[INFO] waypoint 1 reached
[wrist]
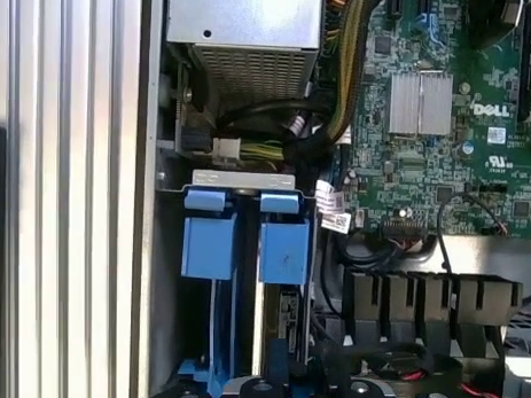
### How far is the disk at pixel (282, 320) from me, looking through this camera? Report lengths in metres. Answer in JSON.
{"estimate_m": 0.20}

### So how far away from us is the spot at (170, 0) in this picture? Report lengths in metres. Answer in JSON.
{"estimate_m": 0.19}

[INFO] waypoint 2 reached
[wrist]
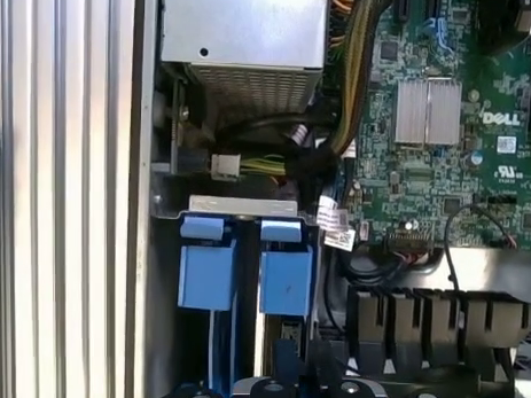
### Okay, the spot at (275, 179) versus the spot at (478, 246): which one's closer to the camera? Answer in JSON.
{"estimate": "spot at (275, 179)"}

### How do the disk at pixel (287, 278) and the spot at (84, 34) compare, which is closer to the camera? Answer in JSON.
{"estimate": "disk at pixel (287, 278)"}

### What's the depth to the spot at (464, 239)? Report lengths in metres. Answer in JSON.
{"estimate_m": 0.32}

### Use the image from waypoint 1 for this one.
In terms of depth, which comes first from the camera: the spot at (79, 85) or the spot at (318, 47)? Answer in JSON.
{"estimate": "spot at (318, 47)"}

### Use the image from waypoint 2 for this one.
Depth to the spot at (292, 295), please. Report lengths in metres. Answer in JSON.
{"estimate_m": 0.19}

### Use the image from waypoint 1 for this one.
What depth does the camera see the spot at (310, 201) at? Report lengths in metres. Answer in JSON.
{"estimate_m": 0.20}

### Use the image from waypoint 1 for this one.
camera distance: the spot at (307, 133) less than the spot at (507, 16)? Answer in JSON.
{"estimate": false}

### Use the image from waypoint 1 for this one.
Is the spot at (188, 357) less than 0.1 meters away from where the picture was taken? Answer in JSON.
{"estimate": false}

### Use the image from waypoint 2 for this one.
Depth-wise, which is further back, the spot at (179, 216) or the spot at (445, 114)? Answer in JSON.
{"estimate": "spot at (445, 114)"}

